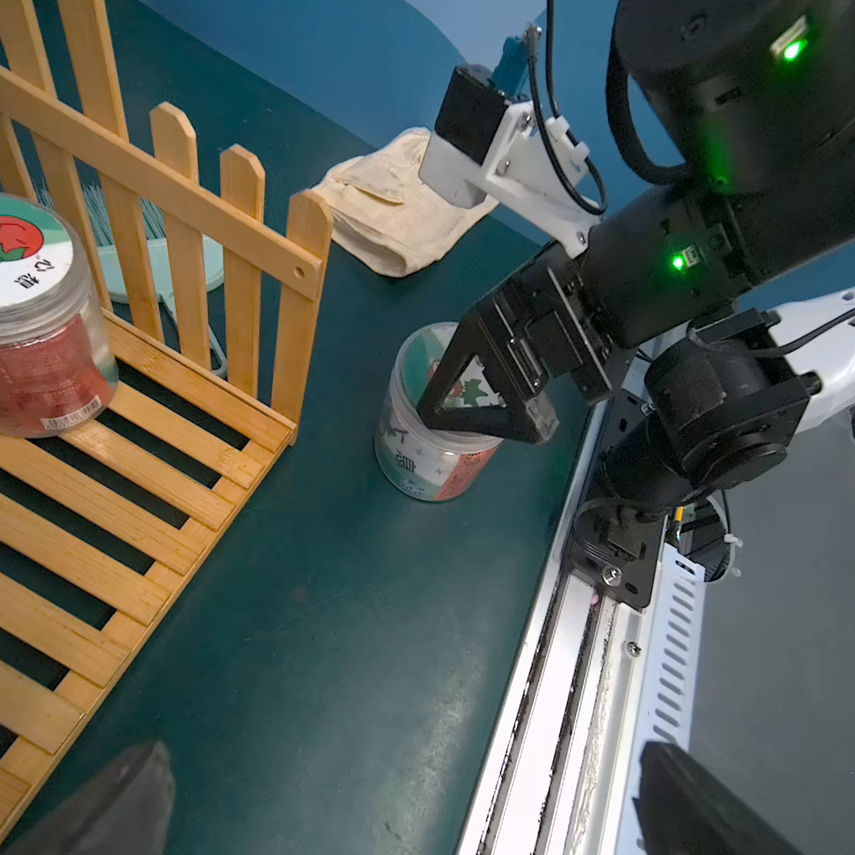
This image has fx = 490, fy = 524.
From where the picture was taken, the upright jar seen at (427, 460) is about 0.308 m away.
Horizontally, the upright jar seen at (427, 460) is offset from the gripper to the right.
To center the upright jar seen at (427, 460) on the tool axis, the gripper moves 0.016 m to the right and 0.044 m down.
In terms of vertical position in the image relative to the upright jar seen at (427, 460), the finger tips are further down.
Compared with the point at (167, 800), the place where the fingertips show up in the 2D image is higher.
